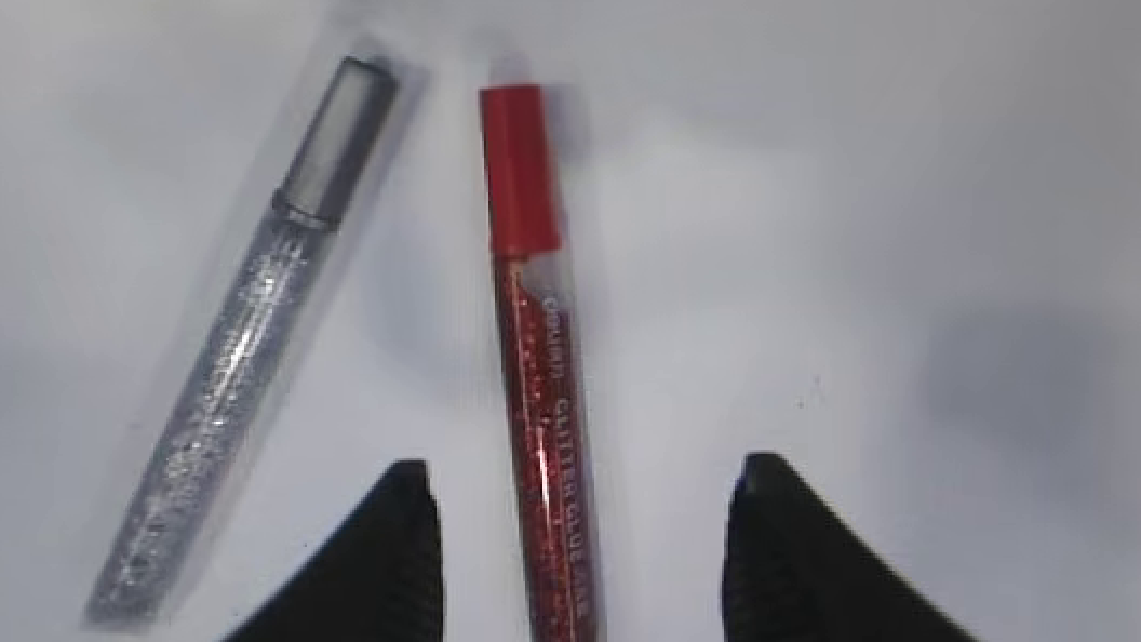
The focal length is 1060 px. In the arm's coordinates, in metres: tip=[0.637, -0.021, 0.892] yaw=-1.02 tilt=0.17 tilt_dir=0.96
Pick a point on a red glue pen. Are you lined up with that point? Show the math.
Red glue pen: at (543, 413)
Going straight down, the gripper lands at: (601, 267)
Gap right in the picture ≈ -0.011 m
Gap up in the picture ≈ -0.025 m
Picture right, in the arm's axes = (cos(yaw), sin(yaw)) = (cos(-1.02), sin(-1.02)) = (0.523, -0.852)
Picture up, in the arm's axes = (-sin(yaw), cos(yaw)) = (0.852, 0.523)
Move = gap right × picture right + gap up × picture up = -0.011 × (0.523, -0.852) + (-0.025) × (0.852, 0.523) = (-0.027, -0.004) m
New position = tip + move = (0.637, -0.021) + (-0.027, -0.004) = (0.610, -0.025) m
Length of the move = √((-0.027)² + (-0.004)²) = 0.027 m
Lined up (within 0.02 m)? 0.027 ≥ 0.02, so no
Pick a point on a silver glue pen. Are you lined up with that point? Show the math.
Silver glue pen: at (249, 338)
Going straight down, the gripper lands at: (601, 267)
Gap right in the picture ≈ -0.068 m
Gap up in the picture ≈ -0.011 m
Picture right, in the arm's axes = (cos(yaw), sin(yaw)) = (cos(-1.02), sin(-1.02)) = (0.523, -0.852)
Picture up, in the arm's axes = (-sin(yaw), cos(yaw)) = (0.852, 0.523)
Move = gap right × picture right + gap up × picture up = -0.068 × (0.523, -0.852) + (-0.011) × (0.852, 0.523) = (-0.045, 0.052) m
New position = tip + move = (0.637, -0.021) + (-0.045, 0.052) = (0.592, 0.031) m
Length of the move = √((-0.045)² + 0.052²) = 0.069 m
Lined up (within 0.02 m)? 0.069 ≥ 0.02, so no
